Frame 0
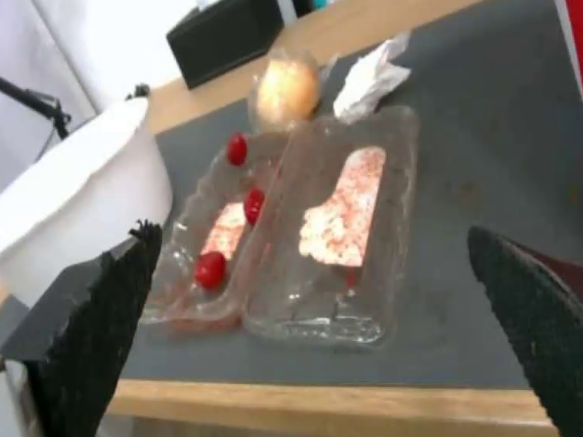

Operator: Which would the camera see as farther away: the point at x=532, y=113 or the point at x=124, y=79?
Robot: the point at x=124, y=79
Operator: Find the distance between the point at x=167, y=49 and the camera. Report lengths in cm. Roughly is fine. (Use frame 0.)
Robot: 92 cm
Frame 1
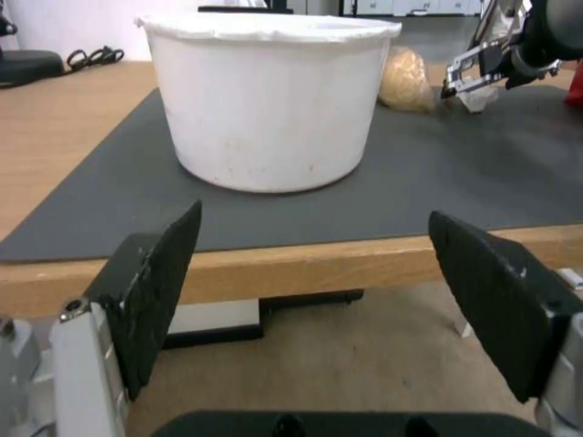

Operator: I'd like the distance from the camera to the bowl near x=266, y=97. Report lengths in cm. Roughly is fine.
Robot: 19 cm
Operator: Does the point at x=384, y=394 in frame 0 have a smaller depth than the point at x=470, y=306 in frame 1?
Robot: no
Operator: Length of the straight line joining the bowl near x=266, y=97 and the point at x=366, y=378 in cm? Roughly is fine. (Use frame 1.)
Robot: 105 cm
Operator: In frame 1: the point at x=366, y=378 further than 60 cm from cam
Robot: yes
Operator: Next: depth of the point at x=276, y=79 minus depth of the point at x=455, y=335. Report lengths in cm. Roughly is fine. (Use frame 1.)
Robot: -102 cm
